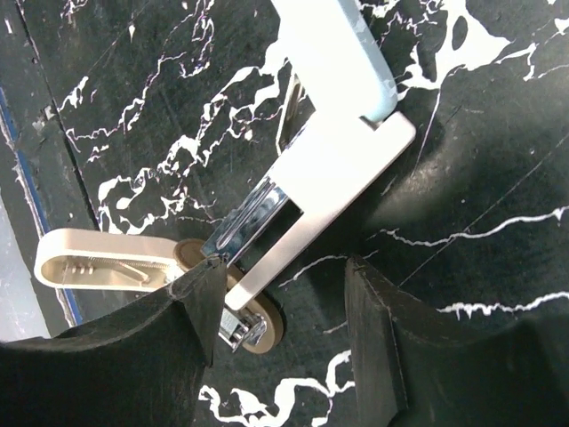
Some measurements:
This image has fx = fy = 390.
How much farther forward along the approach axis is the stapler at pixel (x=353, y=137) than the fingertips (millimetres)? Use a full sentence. The stapler at pixel (x=353, y=137) lies ahead of the gripper tips, along the gripper axis, by 14 millimetres.
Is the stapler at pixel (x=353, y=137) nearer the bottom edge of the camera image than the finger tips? No.
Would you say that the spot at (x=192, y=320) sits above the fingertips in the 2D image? No.
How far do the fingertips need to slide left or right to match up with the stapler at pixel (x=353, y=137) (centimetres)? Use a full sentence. The lateral move that lines the hand up with the stapler at pixel (x=353, y=137) is 2.4 centimetres to the right.
